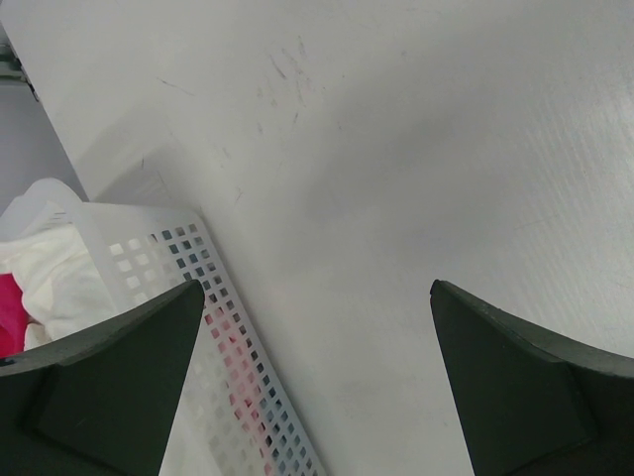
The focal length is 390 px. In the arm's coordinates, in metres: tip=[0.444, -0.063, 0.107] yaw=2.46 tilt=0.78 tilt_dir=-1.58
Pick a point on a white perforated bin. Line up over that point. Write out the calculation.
White perforated bin: pixel (245, 430)
Going straight down, the gripper lands at: (401, 231)
Gap right in the picture ≈ -0.074 m
Gap up in the picture ≈ -0.130 m
Picture right, in the arm's axes = (cos(yaw), sin(yaw)) = (cos(2.46), sin(2.46)) = (-0.777, 0.630)
Picture up, in the arm's axes = (-sin(yaw), cos(yaw)) = (-0.630, -0.777)
Move = gap right · picture right + gap up · picture up = -0.074 · (-0.777, 0.630) + (-0.130) · (-0.630, -0.777) = (0.139, 0.054) m
Goal = tip + move = (0.444, -0.063) + (0.139, 0.054) = (0.583, -0.009) m
Length of the move = √(0.139² + 0.054²) = 0.149 m
Already lined up (within 0.02 m)? 0.149 ≥ 0.02, so no
